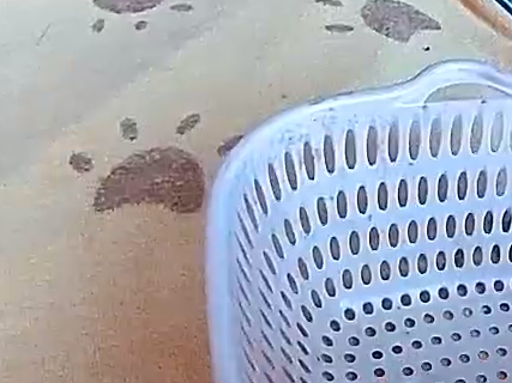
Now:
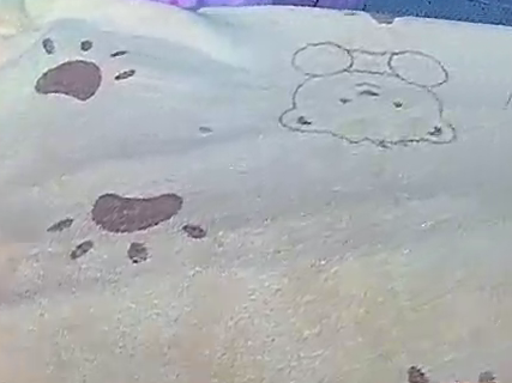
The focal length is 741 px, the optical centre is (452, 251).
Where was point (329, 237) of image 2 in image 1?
out of view
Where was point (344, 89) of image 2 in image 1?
out of view
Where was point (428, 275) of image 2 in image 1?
out of view
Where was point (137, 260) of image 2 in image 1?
out of view
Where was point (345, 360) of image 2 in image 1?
out of view
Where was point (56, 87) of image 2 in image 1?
out of view
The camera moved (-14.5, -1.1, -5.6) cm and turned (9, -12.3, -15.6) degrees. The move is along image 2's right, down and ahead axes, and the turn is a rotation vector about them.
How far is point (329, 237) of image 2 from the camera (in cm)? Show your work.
Same point in image 1: out of view, so can't triangulate
Estimated depth ≈ 32.1 cm
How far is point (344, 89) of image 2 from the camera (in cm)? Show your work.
Same point in image 1: out of view, so can't triangulate
Estimated depth ≈ 43.2 cm
